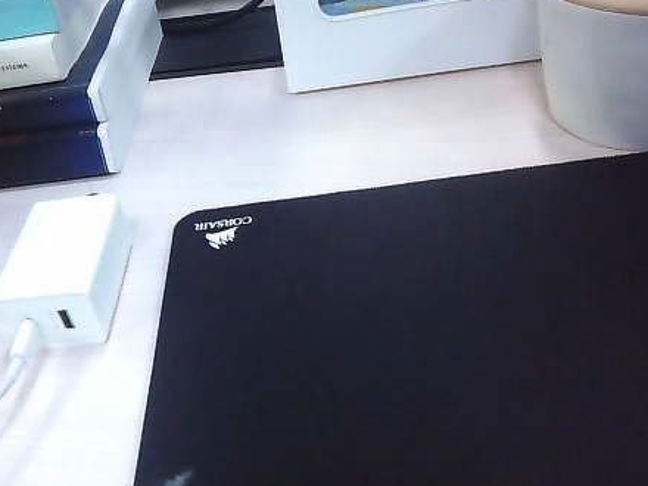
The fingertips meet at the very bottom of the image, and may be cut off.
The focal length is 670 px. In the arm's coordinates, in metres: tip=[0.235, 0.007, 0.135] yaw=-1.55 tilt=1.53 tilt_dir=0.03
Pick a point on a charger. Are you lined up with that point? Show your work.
Charger: pixel (65, 268)
Spot straight below the gripper: below the image
Gap right in the image ≈ -0.084 m
Gap up in the image ≈ 0.166 m
Image right, in the arm's axes = (cos(yaw), sin(yaw)) = (cos(-1.55), sin(-1.55)) = (0.021, -1.000)
Image up, in the arm's axes = (-sin(yaw), cos(yaw)) = (1.000, 0.021)
Move = gap right · image right + gap up · image up = -0.084 · (0.021, -1.000) + 0.166 · (1.000, 0.021) = (0.164, 0.087) m
New position = tip + move = (0.235, 0.007) + (0.164, 0.087) = (0.399, 0.094) m
Distance to move = √(0.164² + 0.087²) = 0.186 m
Lined up (within 0.02 m)? 0.186 ≥ 0.02, so no
